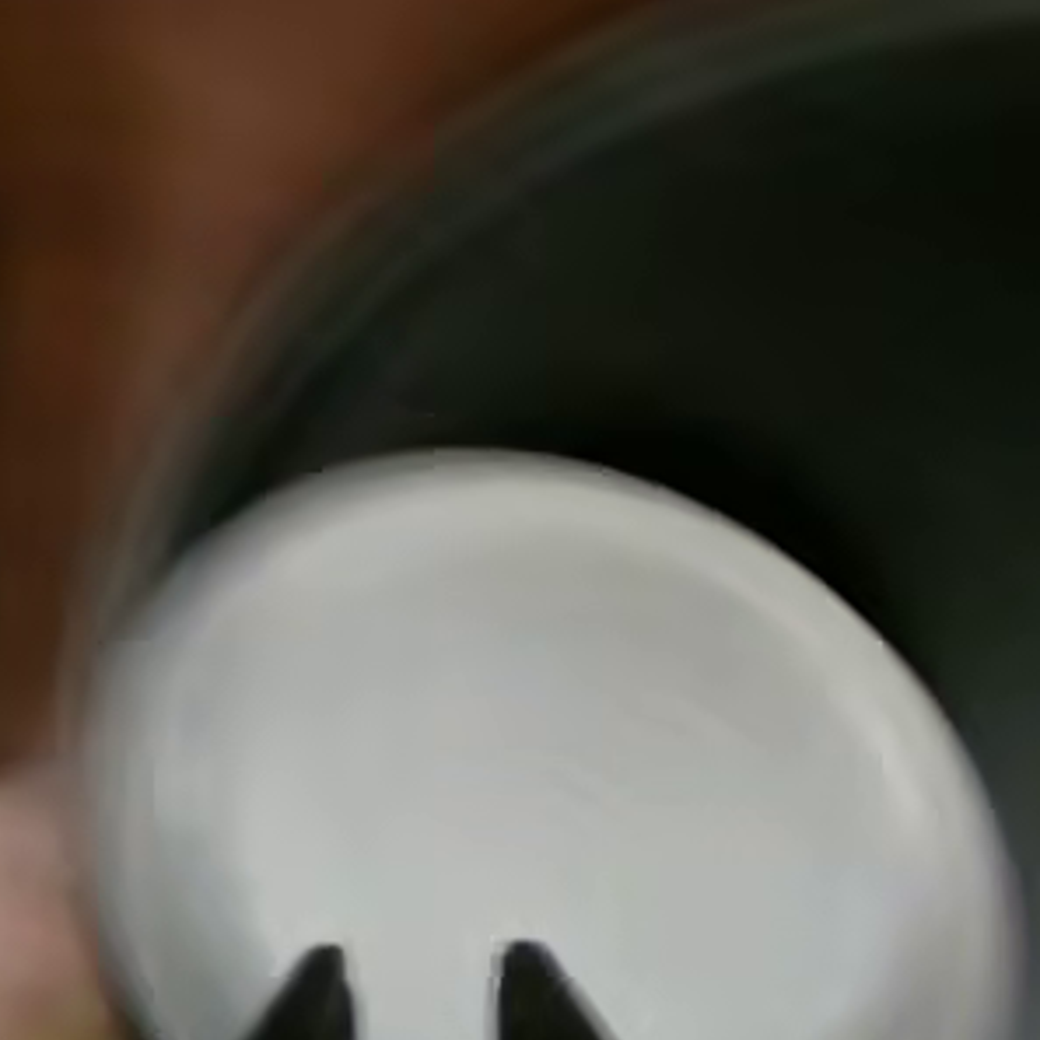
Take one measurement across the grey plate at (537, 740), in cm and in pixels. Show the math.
Real size ≈ 20.3 cm
Opposite edges: (89, 749), (1016, 898)
Size in pixels = √((1016 - 89)² + (898 - 749)²) = 939 px
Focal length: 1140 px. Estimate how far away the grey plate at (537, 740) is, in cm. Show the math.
Depth = focal length · real size / size in pixels = 1140 · 20.3 / 939 = 24.6 cm
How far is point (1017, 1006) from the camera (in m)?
0.23
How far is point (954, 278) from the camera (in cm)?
19.7
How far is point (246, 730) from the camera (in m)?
0.25
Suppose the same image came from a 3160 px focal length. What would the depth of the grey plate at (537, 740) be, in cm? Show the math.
Depth = focal length · real size / size in pixels = 3160 · 20.3 / 939 = 68.3 cm
